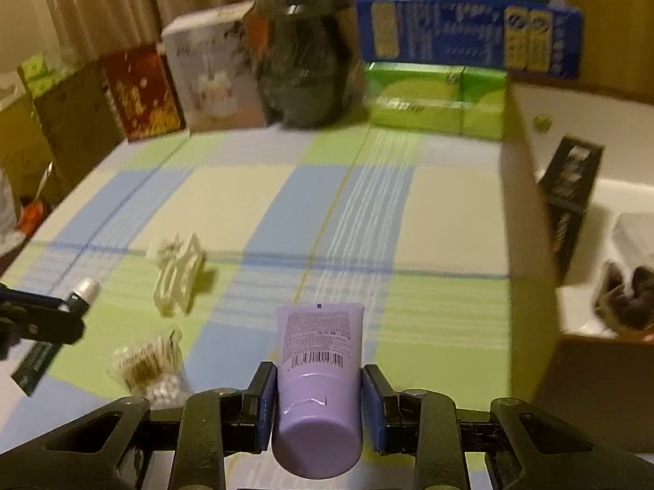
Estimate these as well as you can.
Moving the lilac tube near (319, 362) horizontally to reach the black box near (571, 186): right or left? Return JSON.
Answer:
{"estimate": "right"}
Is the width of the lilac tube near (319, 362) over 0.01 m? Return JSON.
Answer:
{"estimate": true}
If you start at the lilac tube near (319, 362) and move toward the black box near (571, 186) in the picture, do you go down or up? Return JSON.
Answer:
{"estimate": "up"}
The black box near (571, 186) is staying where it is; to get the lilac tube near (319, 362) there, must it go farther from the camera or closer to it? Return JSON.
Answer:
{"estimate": "farther"}
